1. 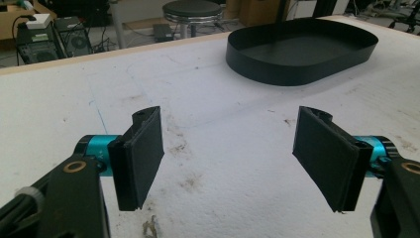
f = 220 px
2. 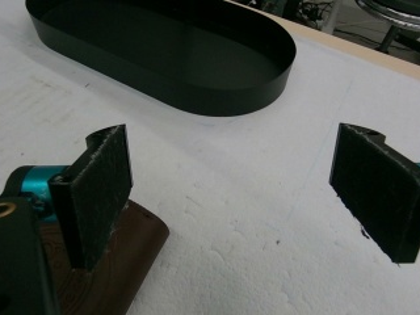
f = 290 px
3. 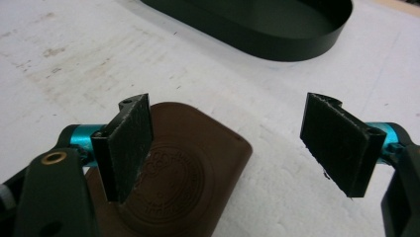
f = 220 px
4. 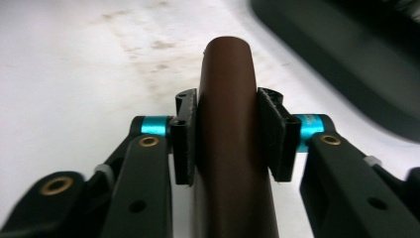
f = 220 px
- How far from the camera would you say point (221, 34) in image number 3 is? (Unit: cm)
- 23.4 centimeters
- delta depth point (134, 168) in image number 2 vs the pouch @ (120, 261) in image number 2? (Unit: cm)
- 6.4 centimeters
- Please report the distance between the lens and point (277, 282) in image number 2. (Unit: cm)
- 16.2 centimeters
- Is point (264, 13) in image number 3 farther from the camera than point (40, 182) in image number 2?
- yes
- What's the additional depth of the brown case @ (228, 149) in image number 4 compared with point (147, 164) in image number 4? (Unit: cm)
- 2.6 centimeters
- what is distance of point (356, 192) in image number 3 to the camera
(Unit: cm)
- 8.0 centimeters
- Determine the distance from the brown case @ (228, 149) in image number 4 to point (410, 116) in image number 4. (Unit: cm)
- 18.3 centimeters
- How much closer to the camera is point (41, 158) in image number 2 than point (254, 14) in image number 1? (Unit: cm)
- 230.4 centimeters
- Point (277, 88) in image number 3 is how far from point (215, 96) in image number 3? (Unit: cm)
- 6.0 centimeters
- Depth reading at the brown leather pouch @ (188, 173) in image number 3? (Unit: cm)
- 13.5 centimeters
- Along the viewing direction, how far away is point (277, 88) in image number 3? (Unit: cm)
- 20.5 centimeters
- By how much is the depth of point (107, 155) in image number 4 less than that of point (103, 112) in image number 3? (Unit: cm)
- 3.1 centimeters
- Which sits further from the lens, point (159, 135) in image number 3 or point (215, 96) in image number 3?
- point (215, 96) in image number 3
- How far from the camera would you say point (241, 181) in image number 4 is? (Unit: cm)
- 8.4 centimeters
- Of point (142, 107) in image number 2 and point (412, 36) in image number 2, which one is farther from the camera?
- point (412, 36) in image number 2
